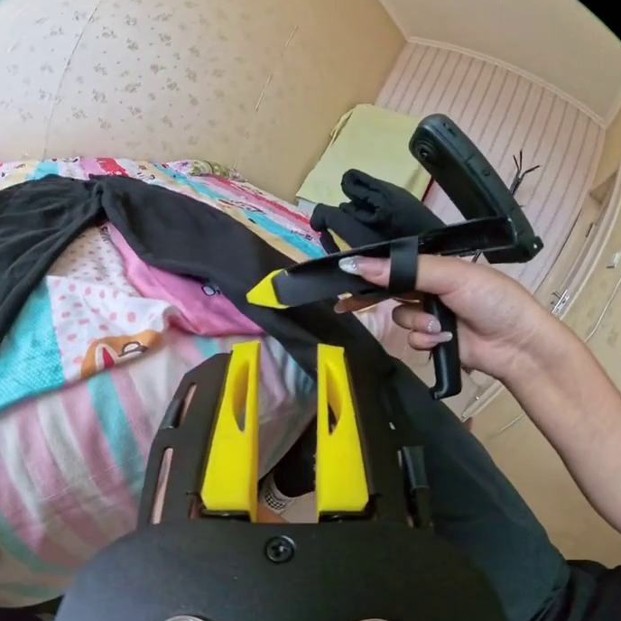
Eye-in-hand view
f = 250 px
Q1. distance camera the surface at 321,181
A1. 2.222 m

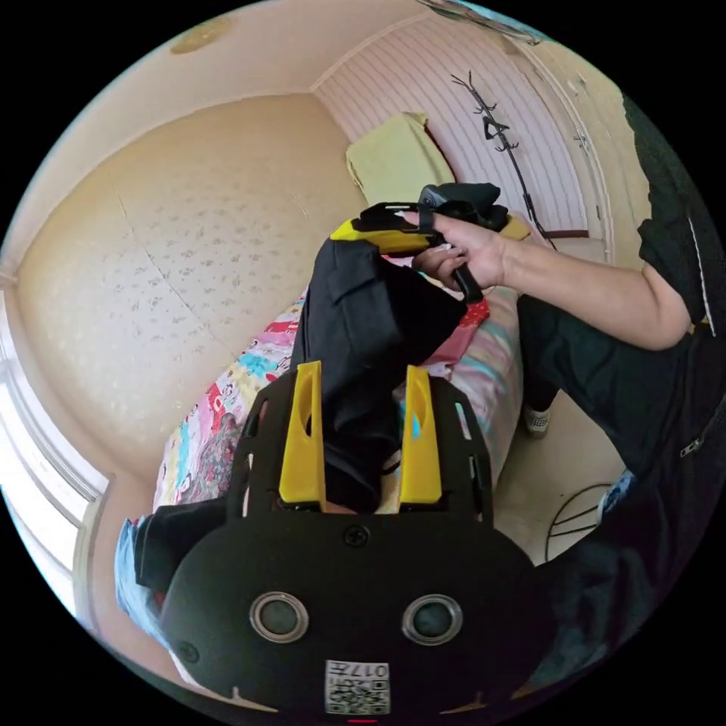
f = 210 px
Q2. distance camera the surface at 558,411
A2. 0.811 m

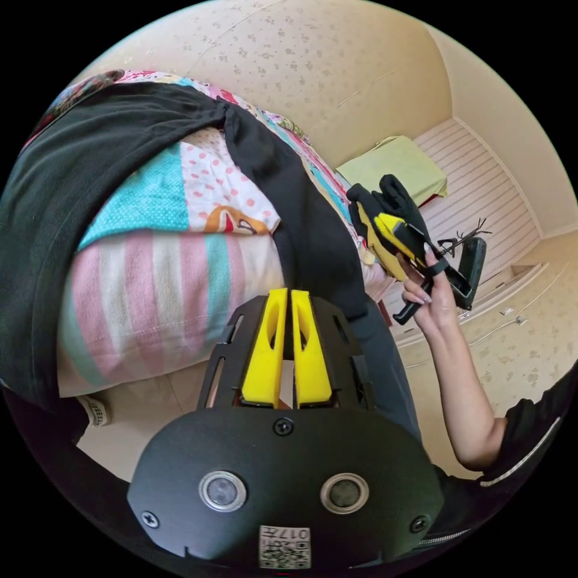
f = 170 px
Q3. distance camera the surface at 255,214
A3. 0.172 m

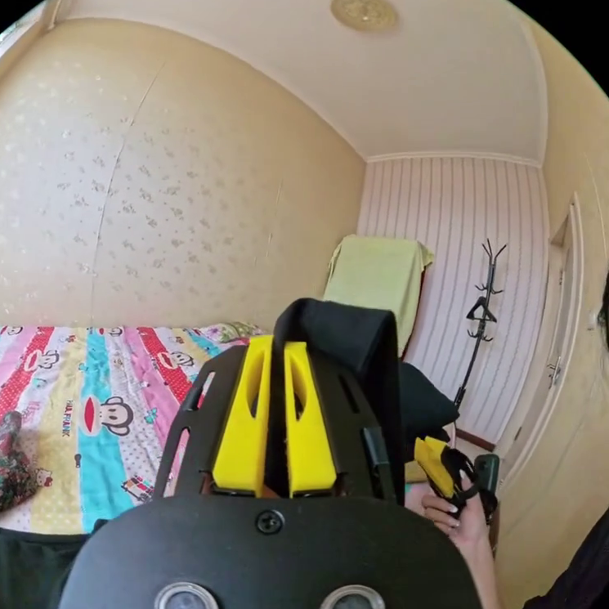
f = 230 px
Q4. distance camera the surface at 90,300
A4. 1.093 m

